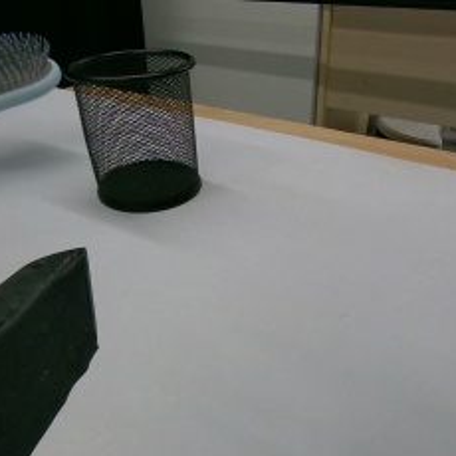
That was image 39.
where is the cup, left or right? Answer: left
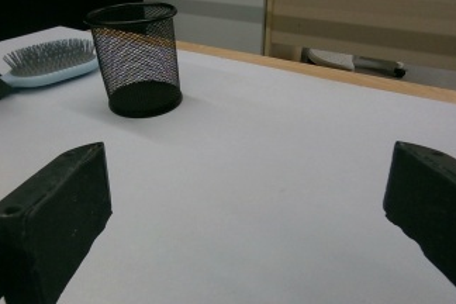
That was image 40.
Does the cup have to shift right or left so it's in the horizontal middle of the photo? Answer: right
